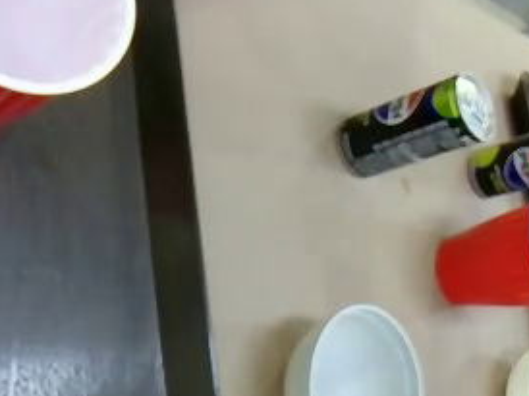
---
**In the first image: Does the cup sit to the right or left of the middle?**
left

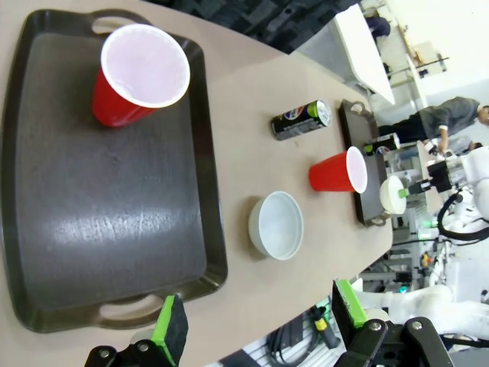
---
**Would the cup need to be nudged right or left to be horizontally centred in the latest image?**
right

